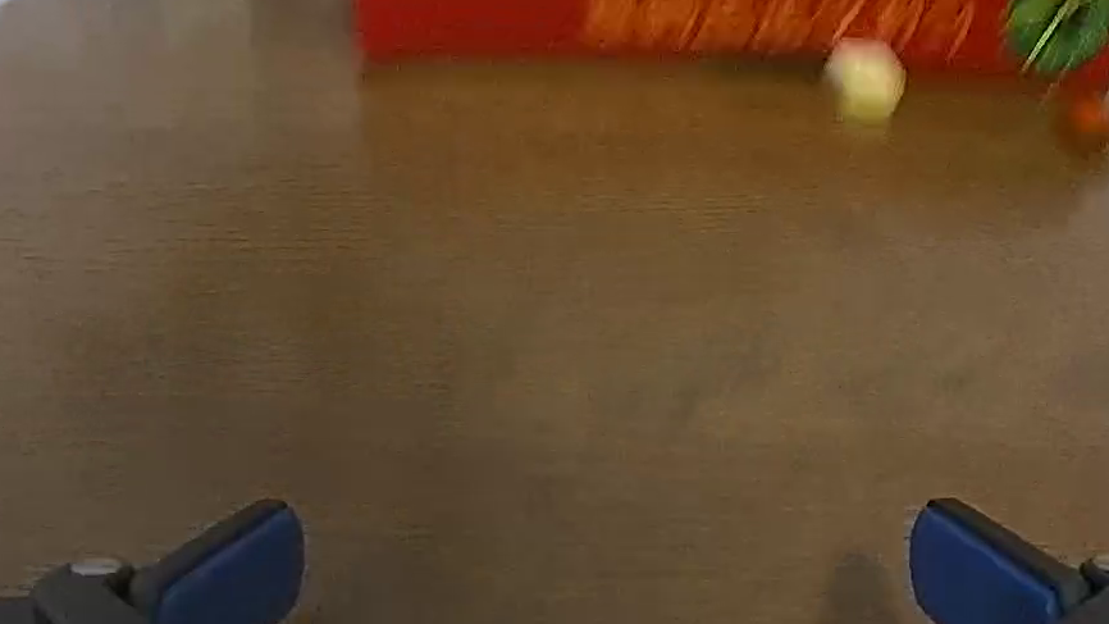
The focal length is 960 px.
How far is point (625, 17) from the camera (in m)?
0.348
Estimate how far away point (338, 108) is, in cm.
31.5
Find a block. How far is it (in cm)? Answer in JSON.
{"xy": [863, 81], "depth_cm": 34.0}
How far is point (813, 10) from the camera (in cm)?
35.2
